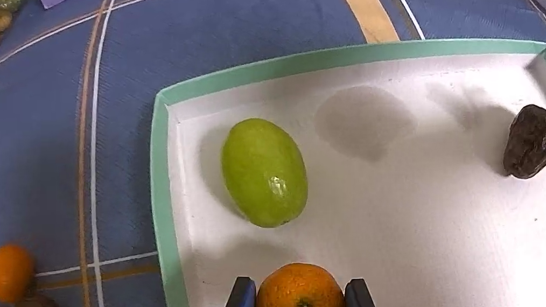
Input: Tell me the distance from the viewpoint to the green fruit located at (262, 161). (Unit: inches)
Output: 5.4 inches
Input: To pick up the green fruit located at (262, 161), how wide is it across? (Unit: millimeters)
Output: 35 millimeters
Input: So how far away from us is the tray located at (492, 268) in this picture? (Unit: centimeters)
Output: 15.8 centimeters
